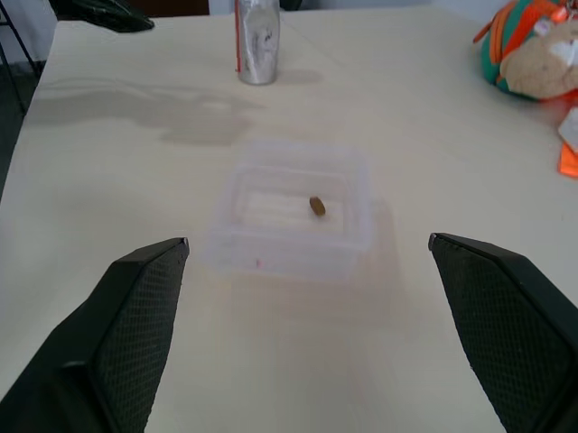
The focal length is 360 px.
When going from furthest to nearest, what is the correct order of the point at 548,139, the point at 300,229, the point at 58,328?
1. the point at 548,139
2. the point at 300,229
3. the point at 58,328

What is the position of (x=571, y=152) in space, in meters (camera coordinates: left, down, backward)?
(-0.302, -0.068, -0.369)

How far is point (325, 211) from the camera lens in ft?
0.945

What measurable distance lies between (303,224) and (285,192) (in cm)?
3.9

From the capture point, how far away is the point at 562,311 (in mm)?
61

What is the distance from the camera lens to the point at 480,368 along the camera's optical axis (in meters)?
0.077

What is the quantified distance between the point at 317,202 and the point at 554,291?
22.6cm

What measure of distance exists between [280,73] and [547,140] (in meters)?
0.332

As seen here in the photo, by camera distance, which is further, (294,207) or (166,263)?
(294,207)

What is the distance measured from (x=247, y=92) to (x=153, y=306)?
40.9cm

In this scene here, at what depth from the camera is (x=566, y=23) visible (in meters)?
0.373

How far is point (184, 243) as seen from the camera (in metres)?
0.101

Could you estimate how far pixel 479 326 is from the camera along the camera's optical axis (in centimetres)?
7.8

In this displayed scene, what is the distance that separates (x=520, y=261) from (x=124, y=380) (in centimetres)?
8.1

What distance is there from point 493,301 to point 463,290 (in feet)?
0.038

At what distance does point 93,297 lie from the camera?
6.6 cm

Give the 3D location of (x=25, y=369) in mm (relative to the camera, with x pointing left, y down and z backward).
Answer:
(40, 24, -55)

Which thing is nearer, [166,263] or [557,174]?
[166,263]

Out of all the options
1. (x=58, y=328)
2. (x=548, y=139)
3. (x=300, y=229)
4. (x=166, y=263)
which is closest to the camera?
(x=58, y=328)

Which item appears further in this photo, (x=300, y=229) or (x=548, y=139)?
(x=548, y=139)

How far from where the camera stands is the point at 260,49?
0.433m

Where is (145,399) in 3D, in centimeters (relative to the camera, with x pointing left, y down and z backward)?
(2.8, 3.7, -7.1)

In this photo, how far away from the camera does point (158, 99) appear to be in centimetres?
41.8
